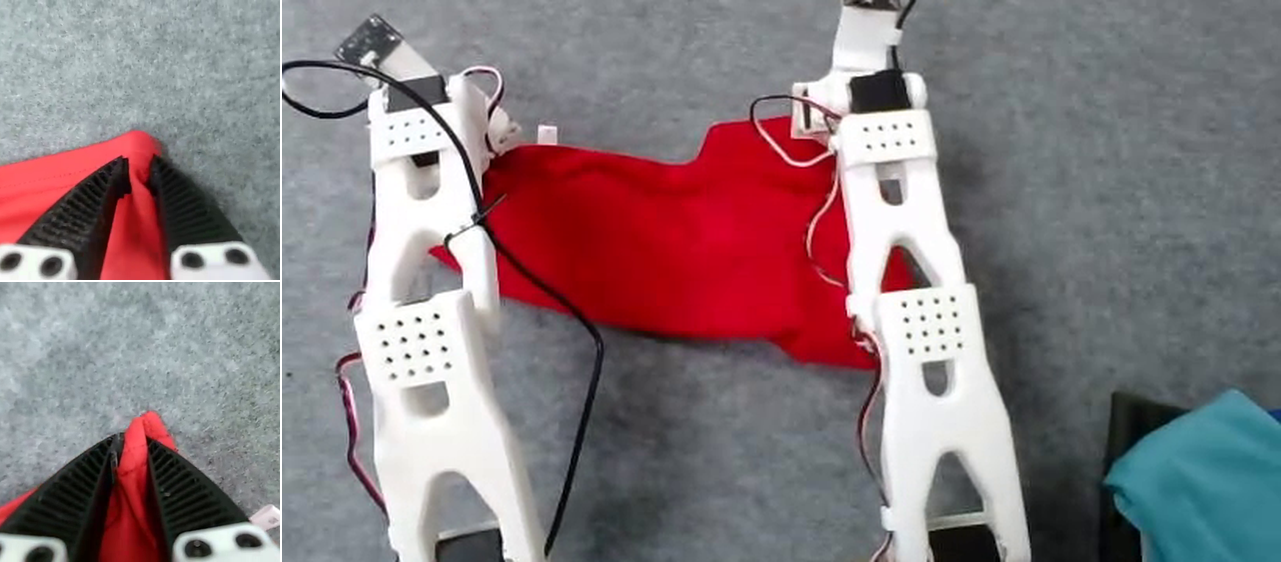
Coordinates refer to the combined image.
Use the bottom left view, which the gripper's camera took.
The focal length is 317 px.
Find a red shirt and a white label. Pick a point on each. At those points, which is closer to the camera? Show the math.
Red shirt: pixel (138, 435), depth ~ 12.7 cm
White label: pixel (267, 516), depth ~ 14.8 cm
Depths: 12.7 < 14.8
Closer: red shirt
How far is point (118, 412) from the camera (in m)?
0.13
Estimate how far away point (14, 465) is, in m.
0.13
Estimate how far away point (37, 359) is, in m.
0.12
